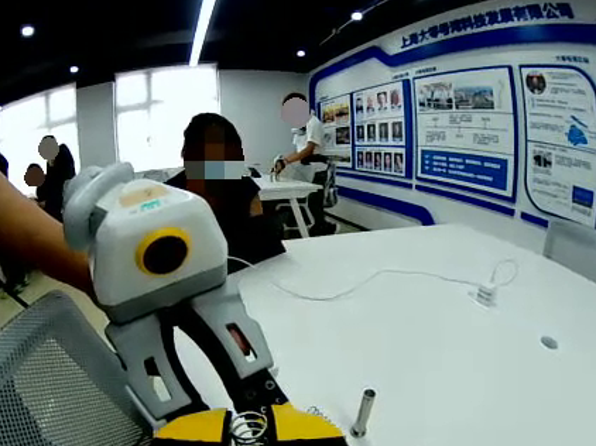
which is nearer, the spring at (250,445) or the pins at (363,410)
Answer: Looking at the spring at (250,445) and the pins at (363,410), the camera sits closer to the spring.
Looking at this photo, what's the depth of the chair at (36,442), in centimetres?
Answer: The range from the camera to the chair at (36,442) is 11.2 centimetres.
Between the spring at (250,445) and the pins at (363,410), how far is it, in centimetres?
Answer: From the pins at (363,410) to the spring at (250,445) it is 17.0 centimetres.
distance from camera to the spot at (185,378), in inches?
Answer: The range from the camera to the spot at (185,378) is 5.3 inches.
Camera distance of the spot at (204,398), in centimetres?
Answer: The depth of the spot at (204,398) is 27.6 centimetres.
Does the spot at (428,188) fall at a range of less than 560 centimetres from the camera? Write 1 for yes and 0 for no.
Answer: 1
